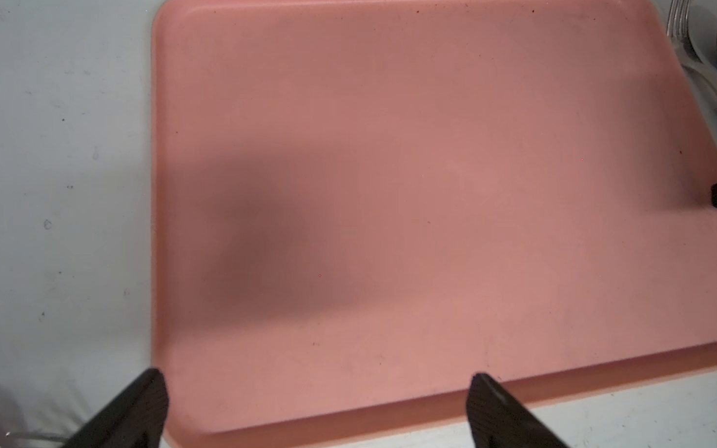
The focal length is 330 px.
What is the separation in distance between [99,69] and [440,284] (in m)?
0.256

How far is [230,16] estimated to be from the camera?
0.702 ft

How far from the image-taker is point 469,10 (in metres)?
0.261

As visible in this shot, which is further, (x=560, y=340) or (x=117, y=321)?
(x=560, y=340)

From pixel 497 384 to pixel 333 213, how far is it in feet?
0.433

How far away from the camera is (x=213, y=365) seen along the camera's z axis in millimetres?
178

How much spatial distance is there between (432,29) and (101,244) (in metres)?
0.265

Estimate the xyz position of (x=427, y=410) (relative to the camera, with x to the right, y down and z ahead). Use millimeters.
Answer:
(38, 99, 201)

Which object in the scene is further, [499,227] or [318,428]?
[499,227]

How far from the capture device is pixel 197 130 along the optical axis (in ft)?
0.643

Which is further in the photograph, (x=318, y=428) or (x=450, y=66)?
(x=450, y=66)

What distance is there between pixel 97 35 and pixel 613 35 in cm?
39.7

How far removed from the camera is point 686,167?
27.8cm

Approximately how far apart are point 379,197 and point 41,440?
8.63 inches

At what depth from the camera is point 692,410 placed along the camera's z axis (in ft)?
0.799

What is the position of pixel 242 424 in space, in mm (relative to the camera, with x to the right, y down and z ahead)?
(-63, 100, 177)

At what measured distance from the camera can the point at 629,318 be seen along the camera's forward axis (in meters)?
0.243

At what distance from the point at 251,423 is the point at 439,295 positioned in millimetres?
128

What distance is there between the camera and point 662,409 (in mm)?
239

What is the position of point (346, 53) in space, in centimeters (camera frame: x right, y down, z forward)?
(-0.9, -11.5, 22.9)

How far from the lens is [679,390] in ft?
0.802
